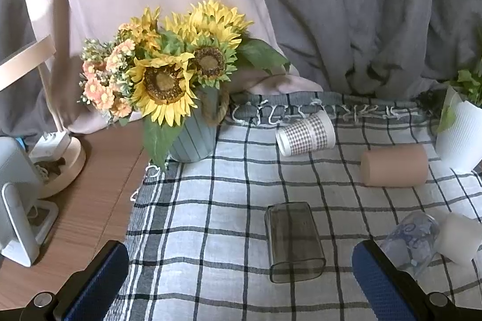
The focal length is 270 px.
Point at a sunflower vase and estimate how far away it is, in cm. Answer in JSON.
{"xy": [195, 134], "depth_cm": 45.5}
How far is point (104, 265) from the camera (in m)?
0.085
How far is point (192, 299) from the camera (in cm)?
31.3
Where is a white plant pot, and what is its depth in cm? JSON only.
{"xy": [468, 138], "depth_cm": 36.9}
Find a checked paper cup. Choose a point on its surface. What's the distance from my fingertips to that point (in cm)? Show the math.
Where the fingertips would meet: pixel (239, 236), depth ≈ 13.1 cm
Checked paper cup: pixel (305, 133), depth ≈ 45.9 cm
Ahead = object depth − fingertip depth = 45.9 − 13.1 = 32.8 cm
Right of the fingertips ≈ 11.2 cm
Down from the fingertips ≈ -8.9 cm
Total distance = √(ahead² + right² + down²) = √(32.8² + 11.2² + (-8.9)²) = 35.8 cm
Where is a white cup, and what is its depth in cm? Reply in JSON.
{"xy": [460, 238], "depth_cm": 27.1}
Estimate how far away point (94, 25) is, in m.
0.436
